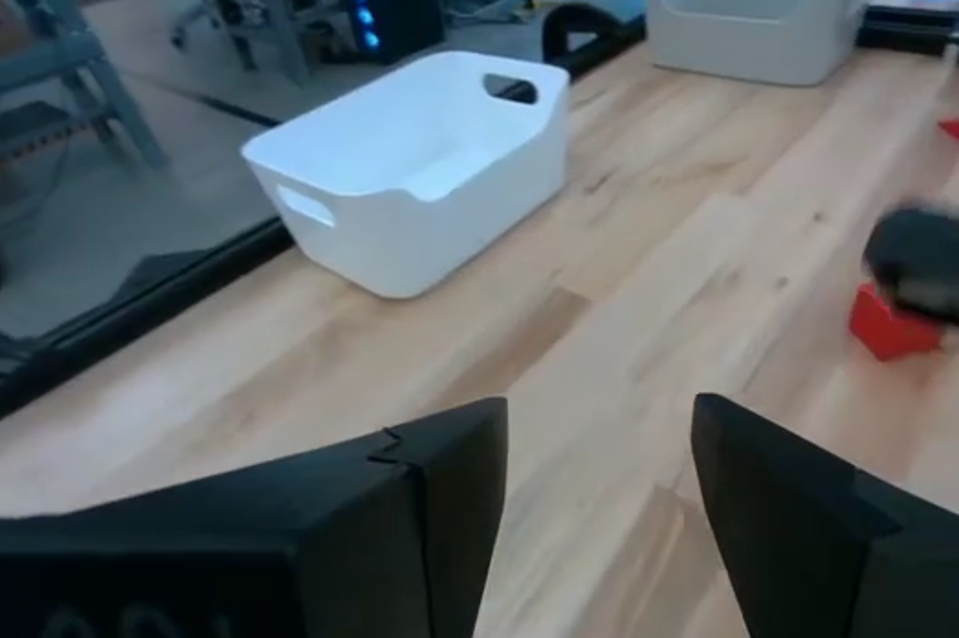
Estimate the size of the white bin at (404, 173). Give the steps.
True span ~ 20.9 cm
Opposite edges: (294, 236), (567, 106)
Apparent span = sqrt((567 - 294)**2 + (236 - 106)**2) = 302 px
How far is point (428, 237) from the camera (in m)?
0.360
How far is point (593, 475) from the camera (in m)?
0.269
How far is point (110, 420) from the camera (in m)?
0.328
